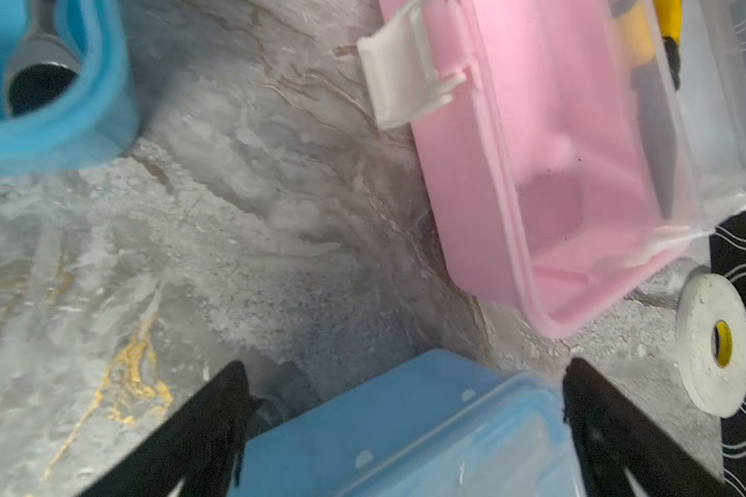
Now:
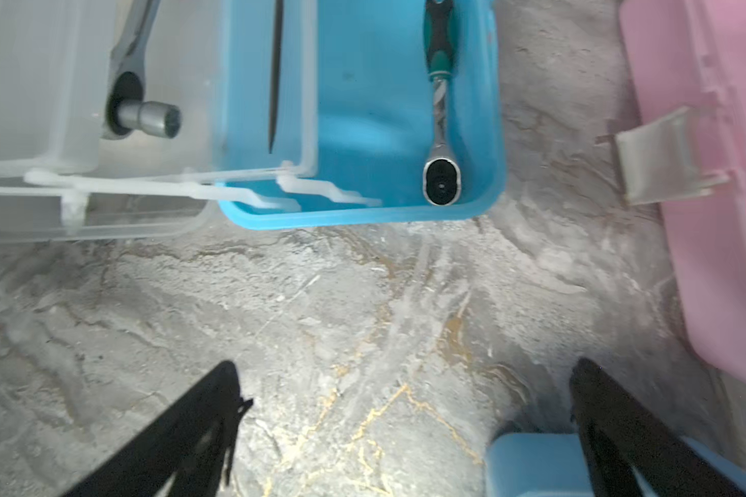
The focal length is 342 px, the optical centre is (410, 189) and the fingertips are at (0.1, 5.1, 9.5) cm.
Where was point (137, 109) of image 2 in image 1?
out of view
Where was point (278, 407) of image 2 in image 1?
out of view
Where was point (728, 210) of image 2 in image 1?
[468, 114]
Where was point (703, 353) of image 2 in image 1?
[461, 284]
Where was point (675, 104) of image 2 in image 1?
out of view
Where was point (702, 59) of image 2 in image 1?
out of view
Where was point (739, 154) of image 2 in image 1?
[472, 42]
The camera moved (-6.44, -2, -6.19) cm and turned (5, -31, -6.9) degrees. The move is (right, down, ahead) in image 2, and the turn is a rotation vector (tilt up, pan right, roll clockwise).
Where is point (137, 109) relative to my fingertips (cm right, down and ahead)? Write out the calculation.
In image 1: out of view, so can't triangulate
Estimated depth: about 13.5 cm
Right of the camera: about -10.8 cm
Down from the camera: about -3.0 cm
From the fingertips = (right, down, depth) - fingertips = (-10.8, -3.0, 13.5) - (0.1, 5.1, 9.5) = (-10.9, -8.1, 4.0) cm
If I closed now, would that point be between the fingertips? no
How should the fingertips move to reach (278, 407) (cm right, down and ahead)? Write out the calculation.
In image 1: out of view, so can't triangulate
Estimated depth: about 23.0 cm
Right of the camera: about -8.9 cm
Down from the camera: about 13.7 cm
From the fingertips = (right, down, depth) - fingertips = (-8.9, 13.7, 23.0) - (0.1, 5.1, 9.5) = (-9.0, 8.6, 13.5) cm
If I closed now, would that point be between the fingertips? no
